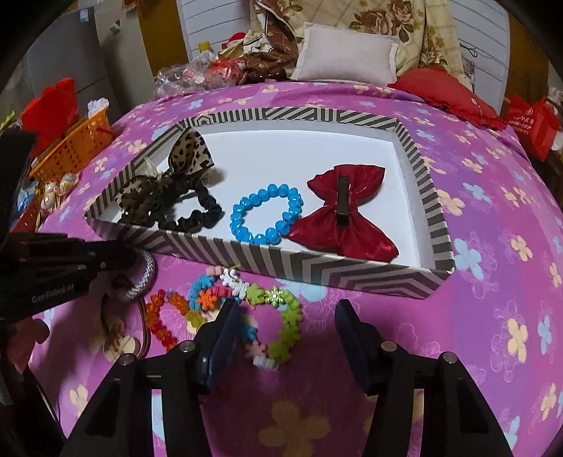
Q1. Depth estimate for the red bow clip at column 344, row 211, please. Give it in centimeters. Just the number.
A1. 14.2

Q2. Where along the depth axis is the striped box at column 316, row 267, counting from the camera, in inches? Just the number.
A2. 4.5

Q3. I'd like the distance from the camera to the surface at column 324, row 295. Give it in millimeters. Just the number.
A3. 131

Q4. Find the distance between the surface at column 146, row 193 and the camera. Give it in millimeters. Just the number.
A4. 193

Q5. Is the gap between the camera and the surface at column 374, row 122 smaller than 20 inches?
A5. yes

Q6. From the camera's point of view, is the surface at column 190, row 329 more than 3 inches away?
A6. yes

